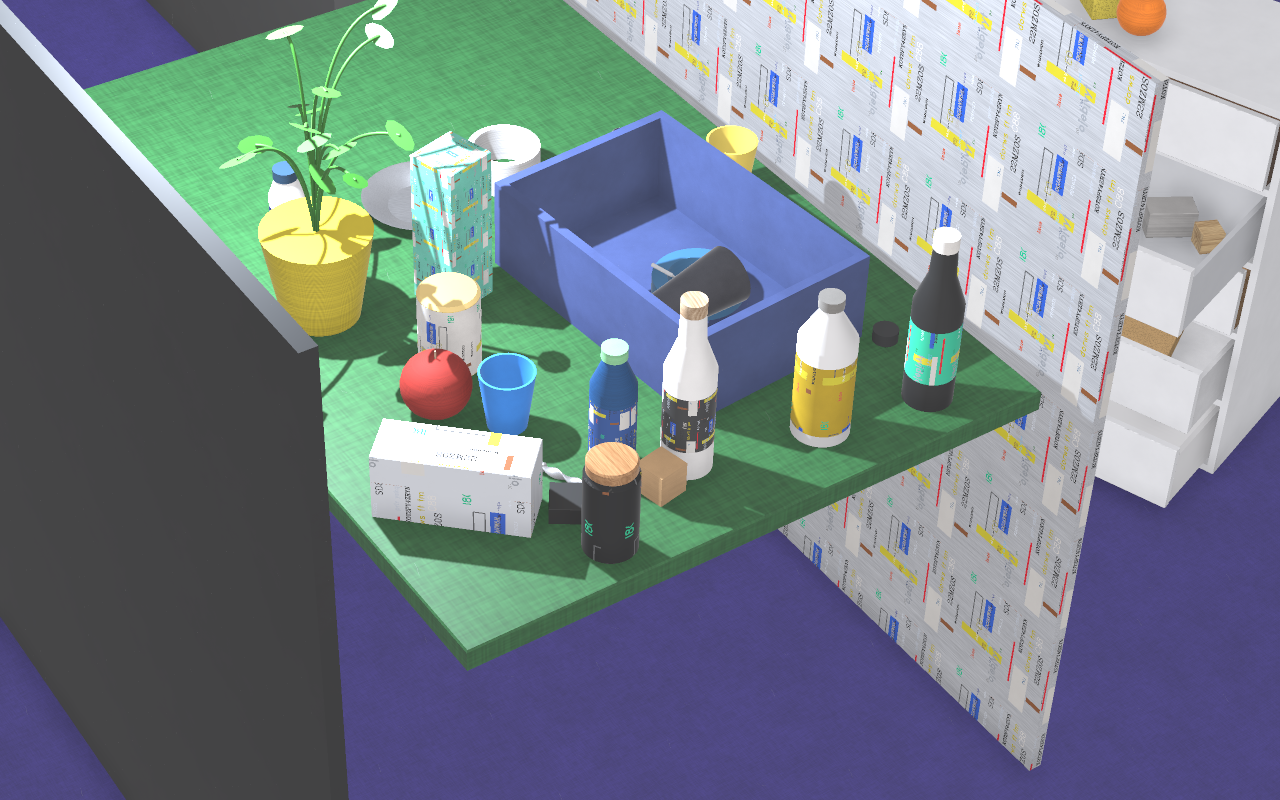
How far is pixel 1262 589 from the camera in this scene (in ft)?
12.39

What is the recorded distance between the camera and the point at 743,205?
3.14 metres

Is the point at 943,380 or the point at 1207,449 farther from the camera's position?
the point at 1207,449

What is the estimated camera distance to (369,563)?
376.6 centimetres

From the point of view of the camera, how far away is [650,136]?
3215 millimetres

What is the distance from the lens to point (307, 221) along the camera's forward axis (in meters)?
3.02

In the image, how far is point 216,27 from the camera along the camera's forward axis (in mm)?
4671

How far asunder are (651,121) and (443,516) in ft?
2.17

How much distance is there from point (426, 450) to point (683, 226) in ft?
2.00

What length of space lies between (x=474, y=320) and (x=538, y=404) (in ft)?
0.40

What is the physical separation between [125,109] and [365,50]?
1.120ft

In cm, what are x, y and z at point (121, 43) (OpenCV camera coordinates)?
(-96.6, -66.4, 481.7)

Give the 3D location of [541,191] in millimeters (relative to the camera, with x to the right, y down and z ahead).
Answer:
(-120, -253, 3137)

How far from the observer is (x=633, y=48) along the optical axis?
3.71 metres

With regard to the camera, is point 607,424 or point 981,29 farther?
point 981,29

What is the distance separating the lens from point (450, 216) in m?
2.99

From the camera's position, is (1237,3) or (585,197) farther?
(1237,3)

